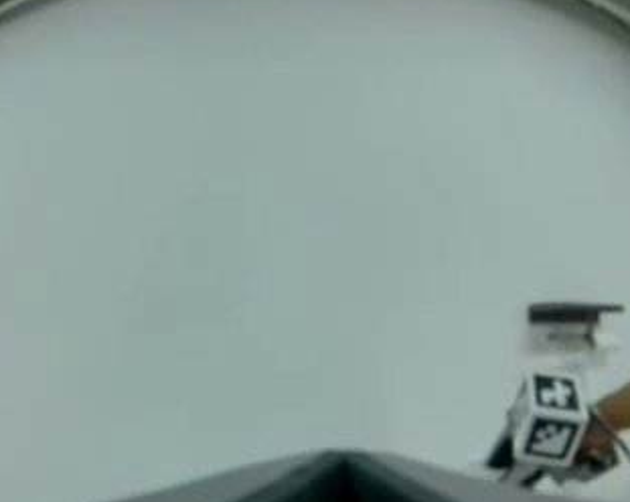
Input: How far is the holder @ <576, 316> from where the picture was taken?
Output: 63.4 cm.
Input: What's the camera depth reading for point <61, 304>?
Output: 64.8 cm.
Input: How much is the distance from point <377, 102> to the holder @ <576, 316>?
Output: 79.4 cm.
Input: From where this photo was taken, how far away is point <414, 21>?
Output: 91.9 cm.
Input: Camera distance of point <282, 136>?
Output: 76.9 cm.
Input: Give the depth of point <377, 102> relative to the camera.
Output: 80.9 cm.
